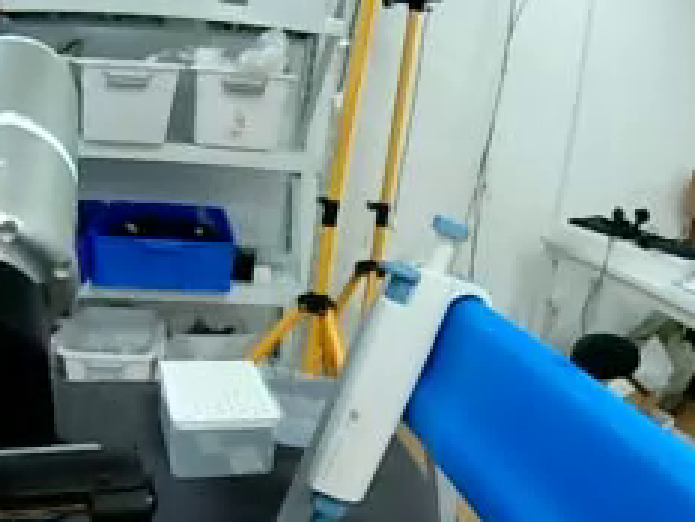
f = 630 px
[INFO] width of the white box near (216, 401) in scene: 10.5 cm.
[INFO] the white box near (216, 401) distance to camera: 59.2 cm.
